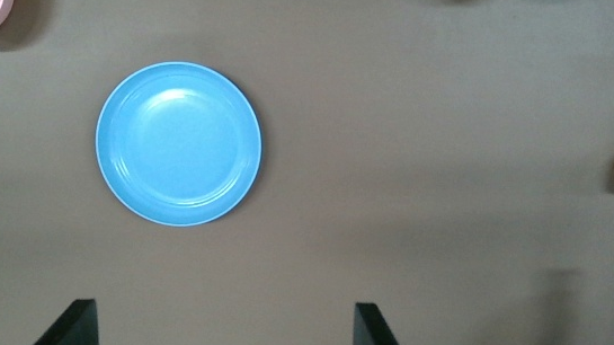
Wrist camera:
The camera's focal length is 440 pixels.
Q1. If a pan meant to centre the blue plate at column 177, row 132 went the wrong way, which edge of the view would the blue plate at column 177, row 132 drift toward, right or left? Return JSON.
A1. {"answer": "left"}

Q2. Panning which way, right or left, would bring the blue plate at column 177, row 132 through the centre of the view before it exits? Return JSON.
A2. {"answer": "left"}

